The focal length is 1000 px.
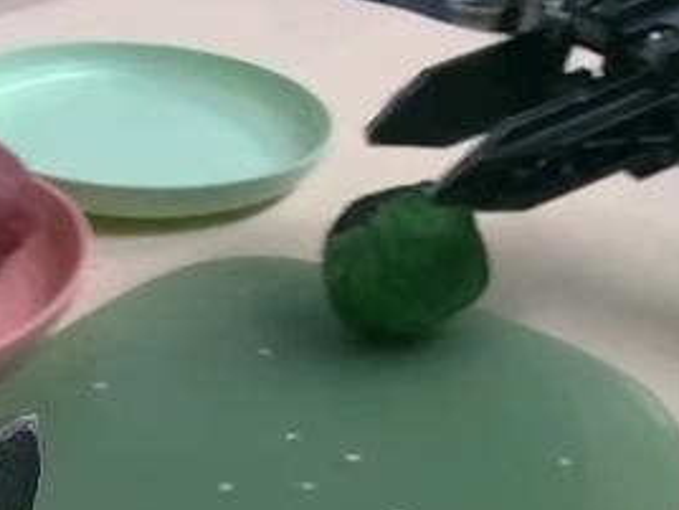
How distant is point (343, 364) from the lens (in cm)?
34.5

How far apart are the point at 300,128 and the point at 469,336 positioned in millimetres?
191

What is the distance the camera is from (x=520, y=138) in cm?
32.1

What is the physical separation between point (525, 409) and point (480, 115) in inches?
4.44

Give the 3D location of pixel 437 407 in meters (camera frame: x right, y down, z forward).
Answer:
(0.032, 0.050, 0.328)

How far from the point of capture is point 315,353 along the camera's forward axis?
0.349 metres

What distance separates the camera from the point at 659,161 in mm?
338

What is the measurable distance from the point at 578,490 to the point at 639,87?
12.7cm

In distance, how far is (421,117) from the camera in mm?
376

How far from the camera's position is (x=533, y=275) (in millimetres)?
425

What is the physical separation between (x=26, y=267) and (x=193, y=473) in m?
0.126

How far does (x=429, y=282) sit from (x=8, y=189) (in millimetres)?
151

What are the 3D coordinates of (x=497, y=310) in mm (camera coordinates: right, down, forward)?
(61, 22, 394)

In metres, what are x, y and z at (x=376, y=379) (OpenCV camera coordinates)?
(0.012, 0.042, 0.338)

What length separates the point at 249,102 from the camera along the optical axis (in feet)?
1.816

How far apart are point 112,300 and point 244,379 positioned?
69mm

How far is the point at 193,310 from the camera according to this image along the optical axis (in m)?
0.368

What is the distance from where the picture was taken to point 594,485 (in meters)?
0.302
